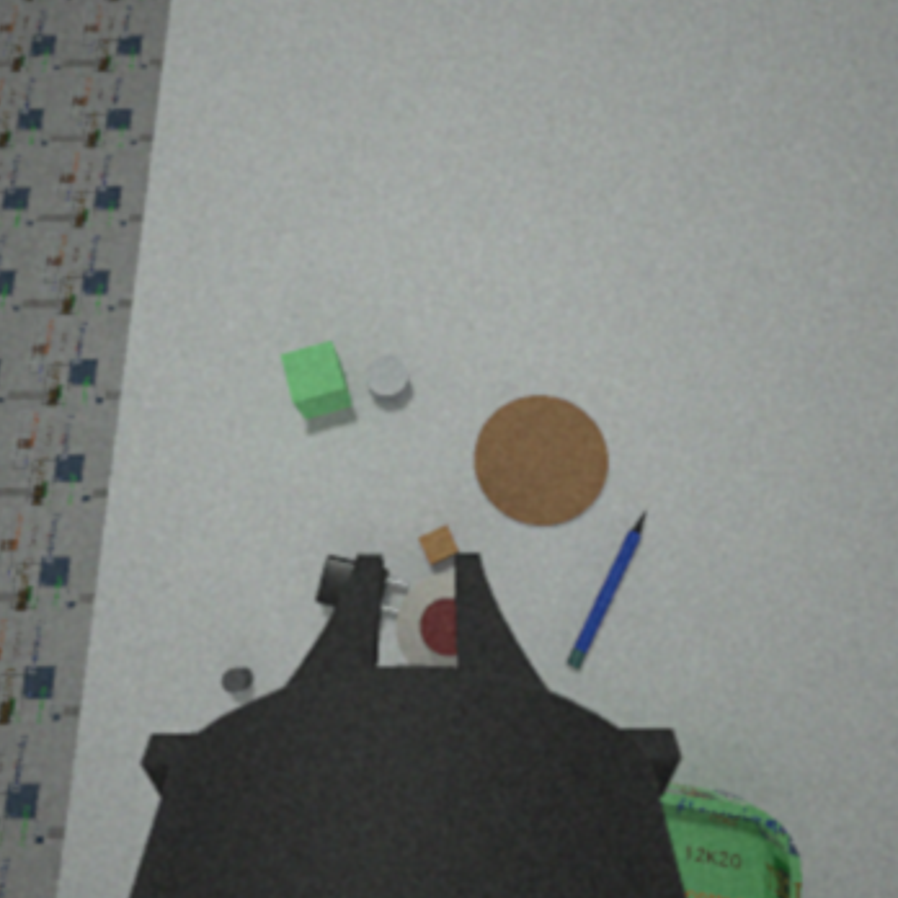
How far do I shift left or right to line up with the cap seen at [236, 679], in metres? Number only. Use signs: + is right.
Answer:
-0.135
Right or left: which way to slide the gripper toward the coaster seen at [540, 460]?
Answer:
right
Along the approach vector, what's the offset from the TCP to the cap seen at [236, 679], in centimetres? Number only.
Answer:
15.6
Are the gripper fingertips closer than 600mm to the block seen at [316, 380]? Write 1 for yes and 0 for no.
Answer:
1
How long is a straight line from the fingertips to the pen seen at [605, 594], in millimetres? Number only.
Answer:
343
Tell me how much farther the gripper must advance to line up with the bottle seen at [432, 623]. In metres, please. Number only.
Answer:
0.110
